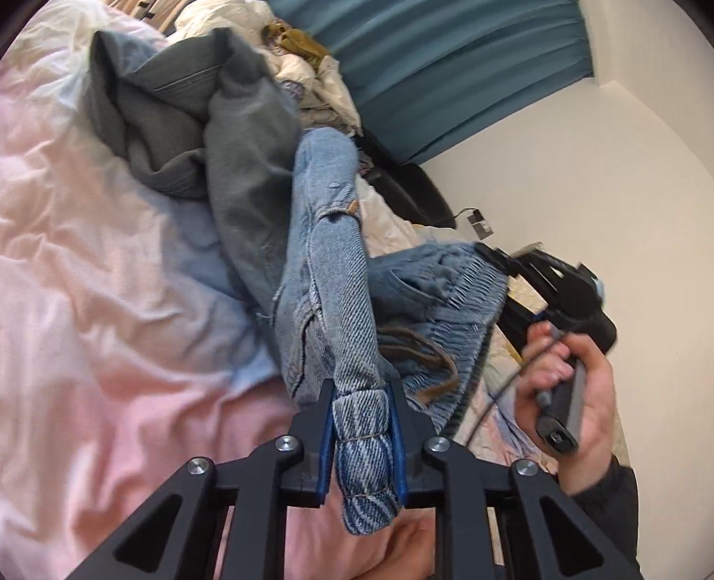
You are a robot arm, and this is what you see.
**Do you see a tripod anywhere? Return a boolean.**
false

